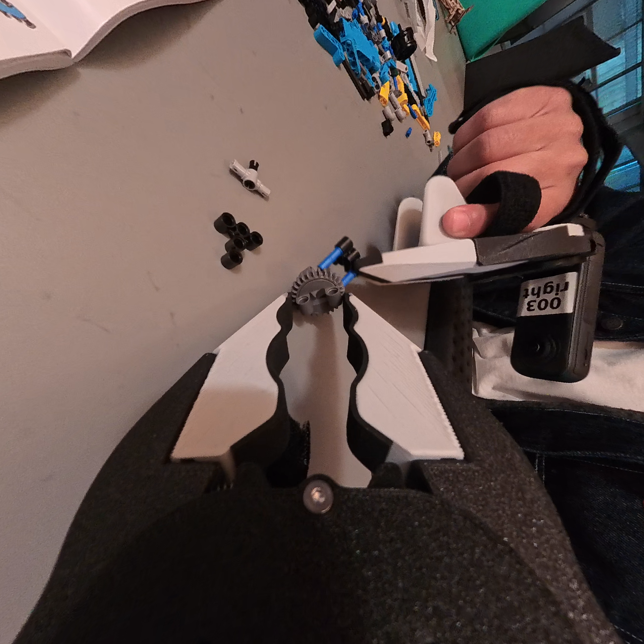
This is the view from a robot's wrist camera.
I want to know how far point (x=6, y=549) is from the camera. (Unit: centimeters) Depth: 7.0 centimeters.
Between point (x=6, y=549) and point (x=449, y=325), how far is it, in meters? Around 0.324 meters.
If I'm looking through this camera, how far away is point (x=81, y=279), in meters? 0.091 meters from the camera.
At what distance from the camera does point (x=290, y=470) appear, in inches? 5.4 inches.
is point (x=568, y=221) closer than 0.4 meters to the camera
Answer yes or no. yes
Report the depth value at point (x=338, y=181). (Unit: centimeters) It's 21.9 centimeters away.
